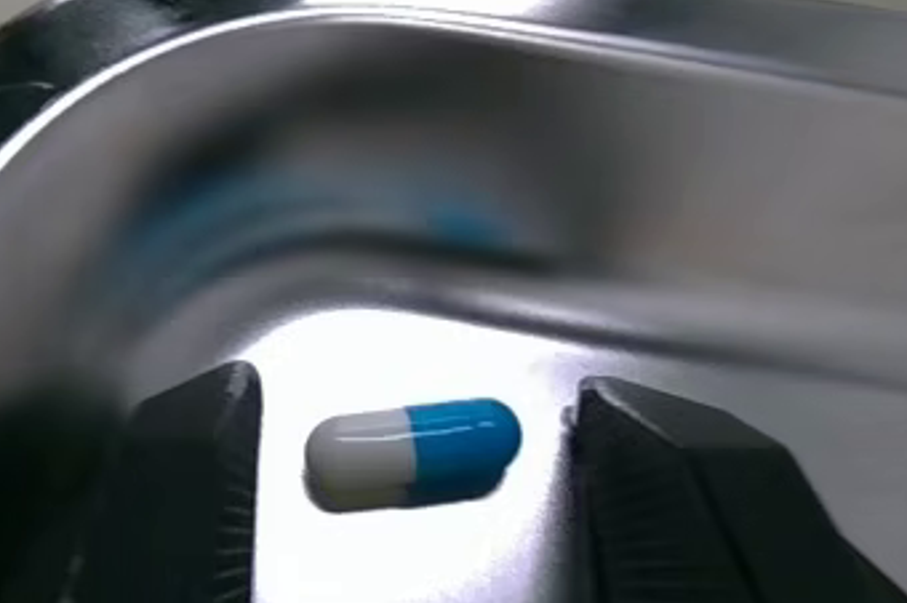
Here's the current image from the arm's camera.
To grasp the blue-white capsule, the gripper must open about 0.010 meters.
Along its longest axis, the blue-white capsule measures 0.021 meters.
